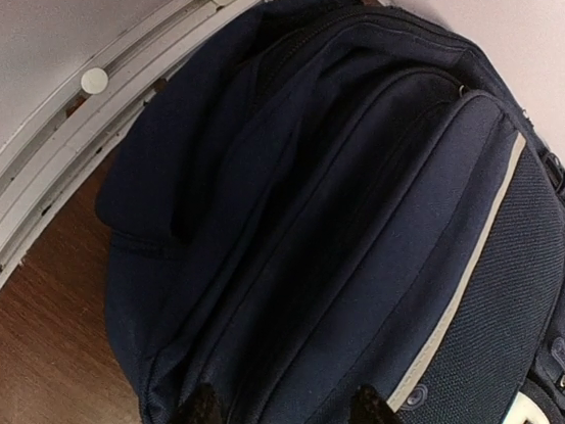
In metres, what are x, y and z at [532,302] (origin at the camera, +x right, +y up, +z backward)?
(0.150, -0.053, -0.163)

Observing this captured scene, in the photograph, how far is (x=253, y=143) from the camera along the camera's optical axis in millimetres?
103

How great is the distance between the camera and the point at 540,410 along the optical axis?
15.8 centimetres

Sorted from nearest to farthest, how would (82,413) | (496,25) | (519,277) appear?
(82,413), (519,277), (496,25)

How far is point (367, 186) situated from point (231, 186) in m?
0.055

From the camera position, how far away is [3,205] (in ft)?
0.502

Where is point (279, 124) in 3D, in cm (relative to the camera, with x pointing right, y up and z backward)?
(-0.1, 2.8, -10.5)

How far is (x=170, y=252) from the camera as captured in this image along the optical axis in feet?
0.356

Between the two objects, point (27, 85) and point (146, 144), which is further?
point (27, 85)

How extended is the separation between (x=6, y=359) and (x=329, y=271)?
0.509 ft

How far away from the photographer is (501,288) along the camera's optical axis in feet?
0.494

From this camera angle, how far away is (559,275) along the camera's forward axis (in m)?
0.179

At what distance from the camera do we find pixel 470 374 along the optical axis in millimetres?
138

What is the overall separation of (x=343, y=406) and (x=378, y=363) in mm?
21

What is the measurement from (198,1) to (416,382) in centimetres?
25.5

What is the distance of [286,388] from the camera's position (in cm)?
10.1

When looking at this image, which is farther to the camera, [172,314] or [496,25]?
[496,25]

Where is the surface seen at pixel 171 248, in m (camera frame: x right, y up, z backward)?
(-0.036, -0.012, -0.108)

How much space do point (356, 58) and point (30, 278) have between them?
6.93 inches

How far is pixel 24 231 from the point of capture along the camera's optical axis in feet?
0.420

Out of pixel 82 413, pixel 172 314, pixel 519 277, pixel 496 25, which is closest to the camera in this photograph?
pixel 172 314

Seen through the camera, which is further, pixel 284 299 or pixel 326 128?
pixel 326 128

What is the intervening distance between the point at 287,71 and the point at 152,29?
0.457ft
